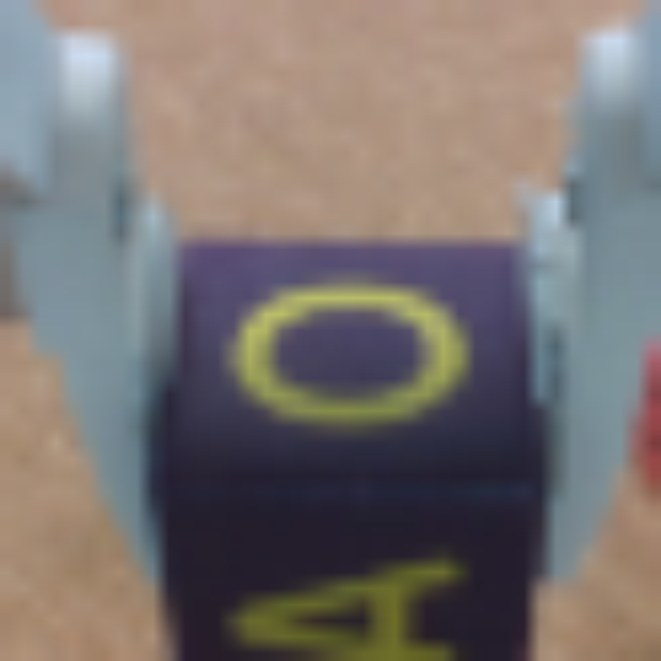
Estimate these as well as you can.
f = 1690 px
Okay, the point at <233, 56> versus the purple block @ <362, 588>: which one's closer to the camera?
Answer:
The purple block @ <362, 588>
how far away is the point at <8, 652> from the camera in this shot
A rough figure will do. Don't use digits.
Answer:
Three hundred twelve millimetres
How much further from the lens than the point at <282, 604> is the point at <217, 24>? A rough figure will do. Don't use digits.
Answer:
Two hundred ninety-seven millimetres
